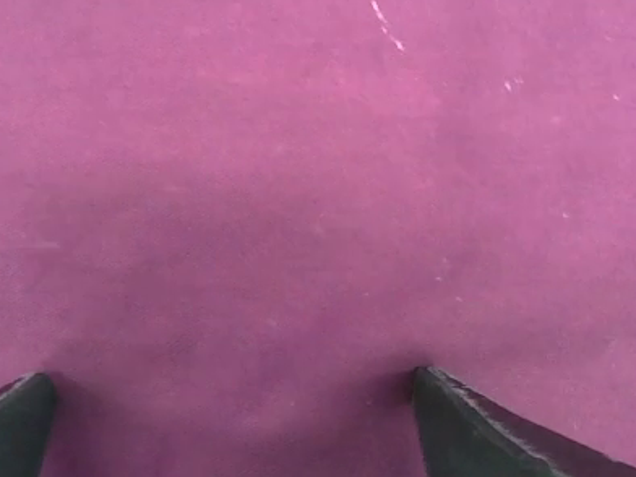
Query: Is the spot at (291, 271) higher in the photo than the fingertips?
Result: Yes.
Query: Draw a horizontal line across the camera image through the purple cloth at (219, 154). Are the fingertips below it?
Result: Yes.
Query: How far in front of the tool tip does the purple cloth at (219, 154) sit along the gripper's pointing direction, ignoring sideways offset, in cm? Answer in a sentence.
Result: The purple cloth at (219, 154) lies ahead of the gripper tips, along the gripper axis, by 3.6 cm.
